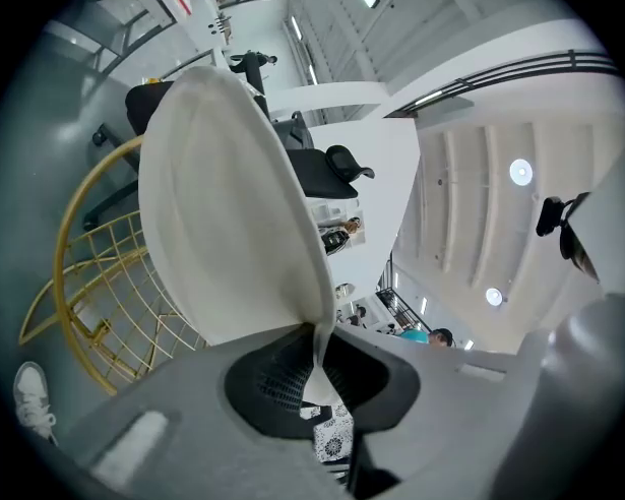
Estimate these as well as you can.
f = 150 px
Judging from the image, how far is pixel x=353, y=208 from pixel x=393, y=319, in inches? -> 156.3
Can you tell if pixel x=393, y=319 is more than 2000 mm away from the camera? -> yes
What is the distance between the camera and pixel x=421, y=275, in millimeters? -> 5426
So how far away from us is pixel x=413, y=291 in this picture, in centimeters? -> 564.2
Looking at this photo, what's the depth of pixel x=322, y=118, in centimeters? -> 392.1
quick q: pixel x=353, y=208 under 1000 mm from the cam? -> no
